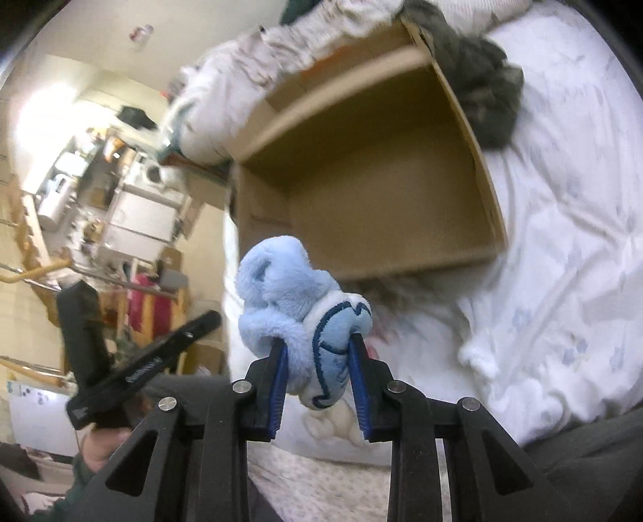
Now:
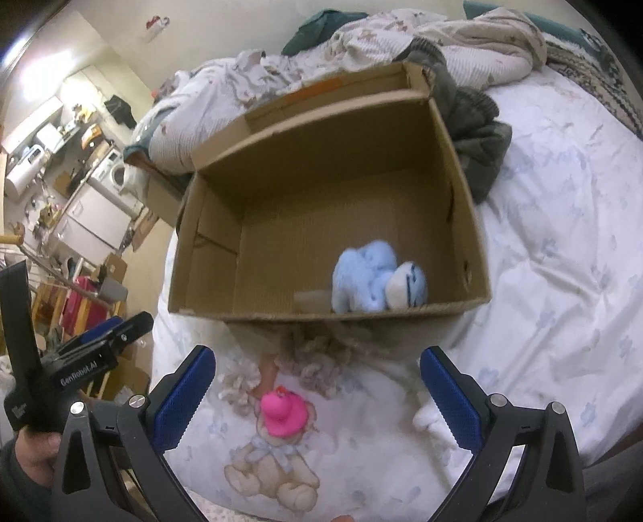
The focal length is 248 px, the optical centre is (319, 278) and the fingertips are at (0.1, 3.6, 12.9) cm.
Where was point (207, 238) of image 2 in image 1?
[261, 219]
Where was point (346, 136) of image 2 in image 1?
[366, 108]
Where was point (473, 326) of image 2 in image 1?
[505, 270]
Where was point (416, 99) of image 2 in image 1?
[421, 66]
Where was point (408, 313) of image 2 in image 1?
[443, 263]
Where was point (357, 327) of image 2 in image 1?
[404, 277]
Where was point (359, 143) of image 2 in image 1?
[380, 112]
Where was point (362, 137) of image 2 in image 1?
[381, 107]
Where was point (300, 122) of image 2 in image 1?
[322, 99]
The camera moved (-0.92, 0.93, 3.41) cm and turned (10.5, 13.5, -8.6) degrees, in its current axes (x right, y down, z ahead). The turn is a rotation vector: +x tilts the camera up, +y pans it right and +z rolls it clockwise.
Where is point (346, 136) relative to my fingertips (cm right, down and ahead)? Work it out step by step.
In image 1: (366, 108)
Lens distortion: too large to triangulate
Depth ≈ 22.3 cm
Right of the camera ≈ 2.7 cm
Down from the camera ≈ -14.5 cm
Offset = (right, down, depth) − fingertips = (2.7, -14.5, 22.3) − (0.1, 3.6, 12.9) = (2.6, -18.1, 9.4) cm
If I closed now, would that point be between the fingertips? no
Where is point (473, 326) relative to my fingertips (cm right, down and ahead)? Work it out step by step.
In image 1: (505, 270)
Lens distortion: too large to triangulate
Depth ≈ 18.1 cm
Right of the camera ≈ 13.3 cm
Down from the camera ≈ 4.2 cm
Offset = (right, down, depth) − fingertips = (13.3, 4.2, 18.1) − (0.1, 3.6, 12.9) = (13.2, 0.6, 5.2) cm
If I closed now, would that point be between the fingertips? no
